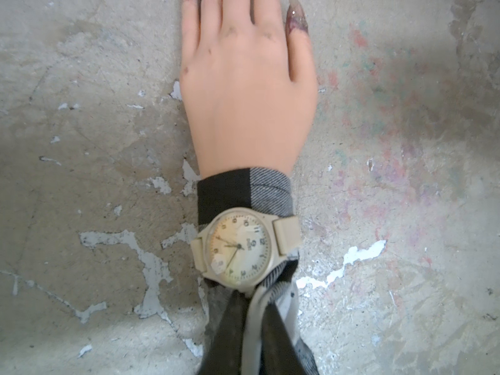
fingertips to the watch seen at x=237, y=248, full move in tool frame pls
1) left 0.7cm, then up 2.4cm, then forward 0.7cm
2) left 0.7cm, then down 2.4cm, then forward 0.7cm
1)

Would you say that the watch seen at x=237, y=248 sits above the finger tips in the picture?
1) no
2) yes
2)

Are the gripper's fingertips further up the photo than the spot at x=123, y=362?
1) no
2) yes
2)

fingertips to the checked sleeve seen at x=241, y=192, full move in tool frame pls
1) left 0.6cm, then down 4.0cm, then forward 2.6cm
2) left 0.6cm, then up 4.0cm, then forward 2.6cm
2)

